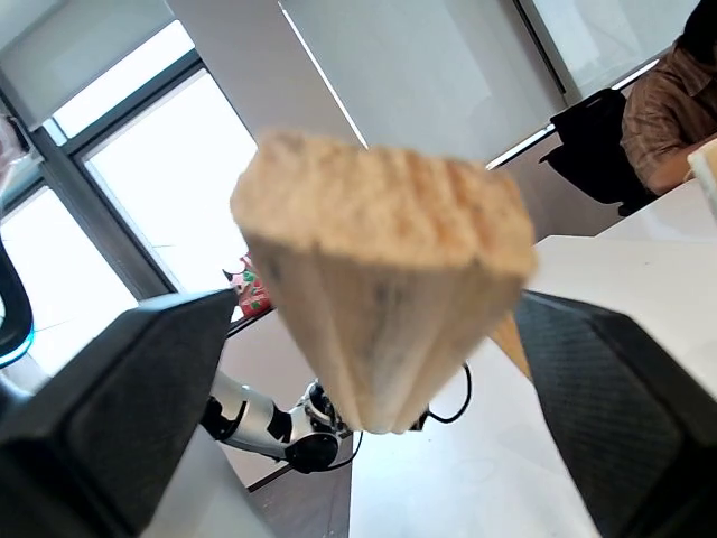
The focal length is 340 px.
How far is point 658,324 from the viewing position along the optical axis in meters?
0.455

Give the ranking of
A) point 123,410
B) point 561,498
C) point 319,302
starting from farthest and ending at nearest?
point 561,498 > point 319,302 > point 123,410

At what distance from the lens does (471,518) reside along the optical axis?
363 mm

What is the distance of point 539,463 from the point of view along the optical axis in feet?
1.228

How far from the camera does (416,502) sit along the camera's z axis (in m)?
0.421

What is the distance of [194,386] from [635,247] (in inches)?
33.07

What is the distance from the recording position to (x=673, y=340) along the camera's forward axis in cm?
41.7

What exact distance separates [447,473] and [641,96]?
3.627 feet

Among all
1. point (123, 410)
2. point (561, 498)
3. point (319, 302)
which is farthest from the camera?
point (561, 498)

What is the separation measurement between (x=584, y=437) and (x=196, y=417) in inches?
3.10

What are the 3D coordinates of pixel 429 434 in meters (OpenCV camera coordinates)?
(0.101, 0.227, 0.521)

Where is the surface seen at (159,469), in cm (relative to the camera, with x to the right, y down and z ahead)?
(-3.7, 3.3, 6.1)

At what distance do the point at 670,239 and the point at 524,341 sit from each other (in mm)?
768

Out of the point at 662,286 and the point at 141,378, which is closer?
the point at 141,378

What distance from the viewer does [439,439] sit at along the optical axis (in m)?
0.498

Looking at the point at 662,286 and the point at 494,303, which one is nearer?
the point at 494,303

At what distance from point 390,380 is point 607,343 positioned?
0.160ft

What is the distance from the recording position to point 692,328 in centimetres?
41.3

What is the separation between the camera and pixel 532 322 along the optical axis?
81 millimetres

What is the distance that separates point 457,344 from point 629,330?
0.034 metres

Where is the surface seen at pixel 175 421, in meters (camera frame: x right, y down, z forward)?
(-0.037, 0.027, 0.067)

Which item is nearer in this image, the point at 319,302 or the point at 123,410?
the point at 123,410

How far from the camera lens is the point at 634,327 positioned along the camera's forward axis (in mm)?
61
